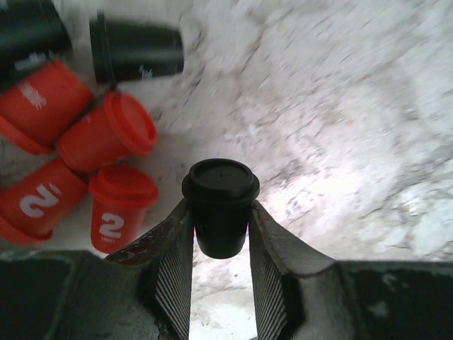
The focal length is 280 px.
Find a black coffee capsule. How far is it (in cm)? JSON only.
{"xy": [221, 188], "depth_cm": 12.1}
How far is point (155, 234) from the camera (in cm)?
9.4
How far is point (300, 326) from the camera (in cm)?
6.4
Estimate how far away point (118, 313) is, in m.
0.050
